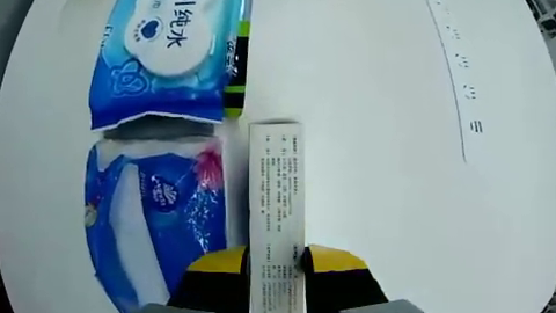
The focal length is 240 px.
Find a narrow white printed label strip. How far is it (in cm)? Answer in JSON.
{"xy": [277, 144], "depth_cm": 13.6}
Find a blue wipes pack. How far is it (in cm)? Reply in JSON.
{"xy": [168, 41], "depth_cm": 15.0}
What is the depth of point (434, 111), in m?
0.210
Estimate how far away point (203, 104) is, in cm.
14.6
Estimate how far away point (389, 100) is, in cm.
20.4
